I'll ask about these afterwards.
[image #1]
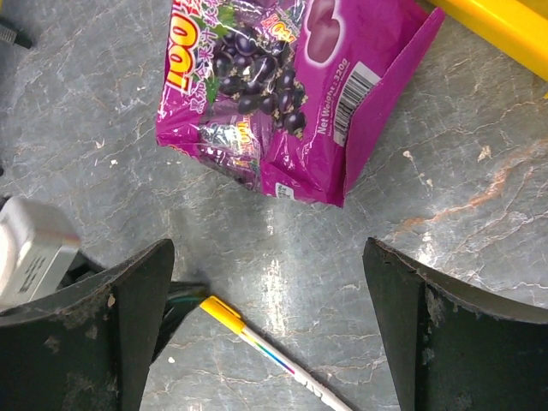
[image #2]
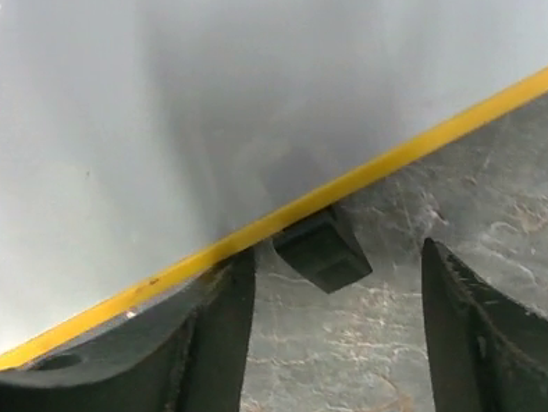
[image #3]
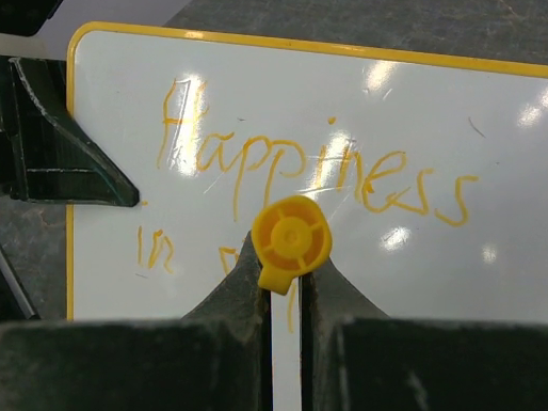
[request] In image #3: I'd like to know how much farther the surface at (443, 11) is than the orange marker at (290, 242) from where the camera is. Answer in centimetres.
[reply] ~41.0 cm
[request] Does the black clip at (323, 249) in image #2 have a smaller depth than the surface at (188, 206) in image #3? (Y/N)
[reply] Y
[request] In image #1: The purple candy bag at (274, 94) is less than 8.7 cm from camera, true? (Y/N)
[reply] N
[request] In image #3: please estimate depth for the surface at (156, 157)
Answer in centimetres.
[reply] ~29.1 cm
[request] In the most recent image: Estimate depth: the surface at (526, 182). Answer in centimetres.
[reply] ~20.6 cm
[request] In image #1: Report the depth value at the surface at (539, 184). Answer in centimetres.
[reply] ~21.3 cm
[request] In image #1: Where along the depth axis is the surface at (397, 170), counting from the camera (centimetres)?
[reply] ~24.0 cm
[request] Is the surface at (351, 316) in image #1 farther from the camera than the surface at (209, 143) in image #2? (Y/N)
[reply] Y
